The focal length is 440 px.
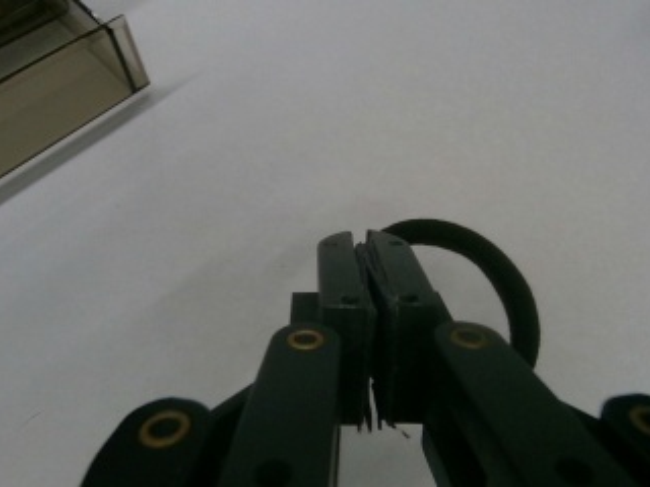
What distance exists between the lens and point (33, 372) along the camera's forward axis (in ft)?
0.41

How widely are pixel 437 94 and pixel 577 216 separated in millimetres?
71

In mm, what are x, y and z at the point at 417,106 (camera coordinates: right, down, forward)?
(37, -55, 177)

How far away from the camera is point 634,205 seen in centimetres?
16.8

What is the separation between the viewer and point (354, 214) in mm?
155

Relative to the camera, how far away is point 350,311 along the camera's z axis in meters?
0.08

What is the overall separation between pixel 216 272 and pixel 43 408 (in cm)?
6.1

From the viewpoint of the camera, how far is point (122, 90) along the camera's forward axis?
16.0 centimetres

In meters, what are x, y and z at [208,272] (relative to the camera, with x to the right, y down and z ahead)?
(-0.038, 0.010, 0.142)

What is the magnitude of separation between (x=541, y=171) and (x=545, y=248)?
1.29 inches

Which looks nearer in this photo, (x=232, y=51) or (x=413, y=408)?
(x=413, y=408)

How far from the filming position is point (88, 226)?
0.14m

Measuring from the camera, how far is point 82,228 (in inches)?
5.65

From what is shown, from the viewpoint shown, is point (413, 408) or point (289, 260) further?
point (289, 260)

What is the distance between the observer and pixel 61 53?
0.537 feet

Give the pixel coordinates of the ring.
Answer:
[492, 274]

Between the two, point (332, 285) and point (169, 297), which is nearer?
point (332, 285)

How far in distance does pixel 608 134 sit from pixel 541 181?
4.1 cm
